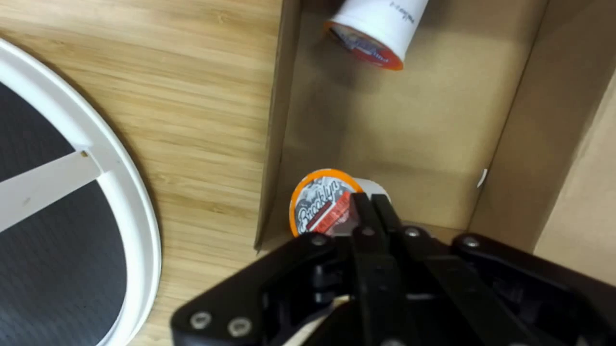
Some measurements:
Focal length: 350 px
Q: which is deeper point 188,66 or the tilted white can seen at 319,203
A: point 188,66
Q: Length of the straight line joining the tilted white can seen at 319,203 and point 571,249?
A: 12.8 centimeters
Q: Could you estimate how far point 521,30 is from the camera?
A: 21.2 centimeters
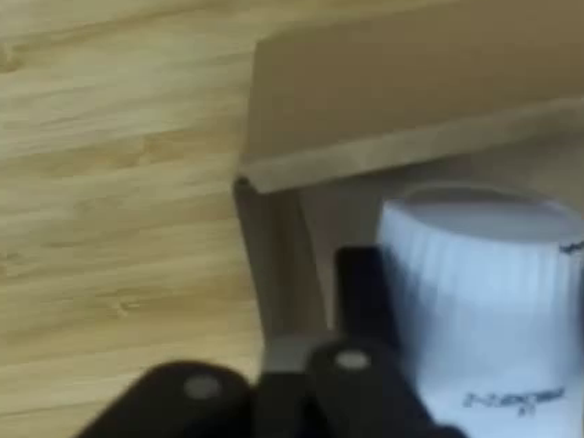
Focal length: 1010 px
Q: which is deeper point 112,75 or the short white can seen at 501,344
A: point 112,75
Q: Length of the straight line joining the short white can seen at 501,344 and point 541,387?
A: 1.1 centimeters
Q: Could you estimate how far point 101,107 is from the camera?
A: 23.3 centimeters
